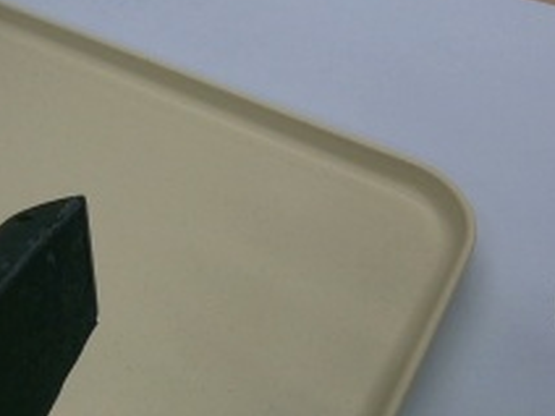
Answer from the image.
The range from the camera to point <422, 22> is 13.0 in.
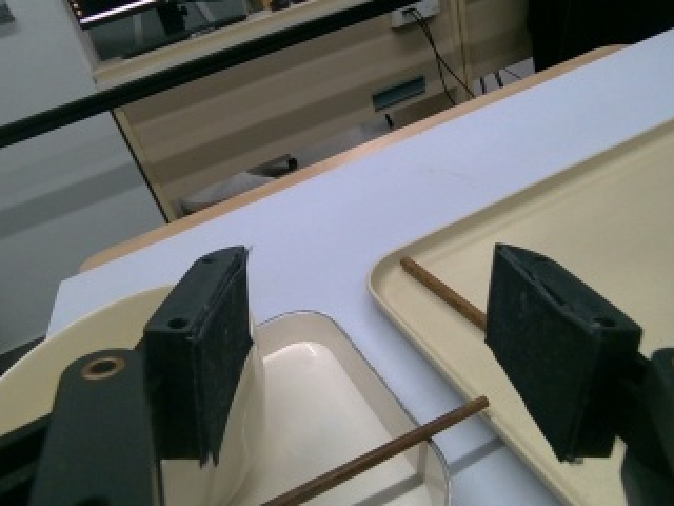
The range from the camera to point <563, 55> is 56.8 in.
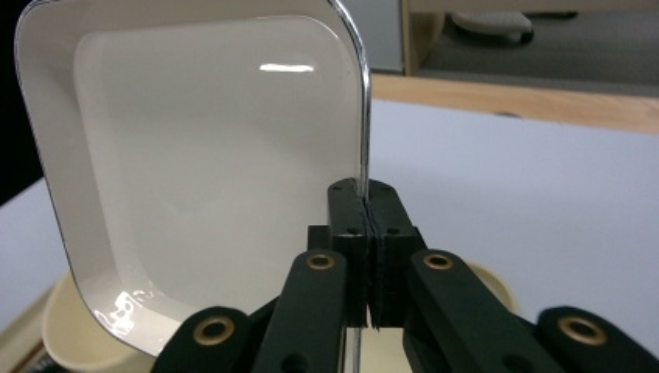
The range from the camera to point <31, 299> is 12.9 in.
